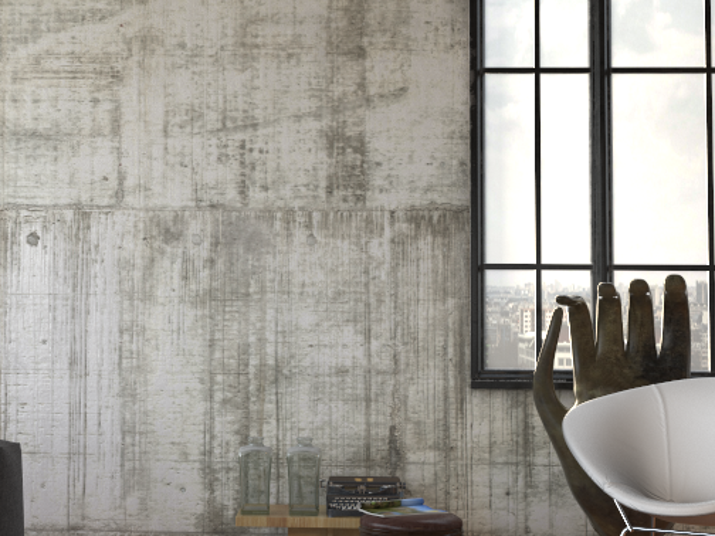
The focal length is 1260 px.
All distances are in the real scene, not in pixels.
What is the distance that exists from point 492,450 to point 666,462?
4.26 ft

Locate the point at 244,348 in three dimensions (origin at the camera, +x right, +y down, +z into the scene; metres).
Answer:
(-0.58, 0.41, 6.47)

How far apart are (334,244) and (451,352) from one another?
82cm

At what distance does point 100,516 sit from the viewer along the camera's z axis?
640 centimetres

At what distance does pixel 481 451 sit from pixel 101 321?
6.78 feet

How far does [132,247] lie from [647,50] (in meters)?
2.89

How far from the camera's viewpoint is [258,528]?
642 cm

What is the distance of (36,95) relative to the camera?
6.52 meters

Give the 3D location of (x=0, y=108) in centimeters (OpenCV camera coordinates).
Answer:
(-188, -84, 651)

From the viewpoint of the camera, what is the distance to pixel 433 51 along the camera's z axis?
659 cm

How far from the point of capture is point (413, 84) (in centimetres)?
658

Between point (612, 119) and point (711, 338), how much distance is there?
1.24m

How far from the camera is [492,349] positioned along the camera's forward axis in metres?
6.61

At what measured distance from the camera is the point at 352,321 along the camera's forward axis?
256 inches

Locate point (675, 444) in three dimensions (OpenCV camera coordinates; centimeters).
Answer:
(132, 73, 534)

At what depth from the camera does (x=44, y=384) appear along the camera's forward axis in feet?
21.1

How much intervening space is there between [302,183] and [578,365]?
5.46 ft

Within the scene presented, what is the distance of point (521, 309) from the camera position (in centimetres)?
663
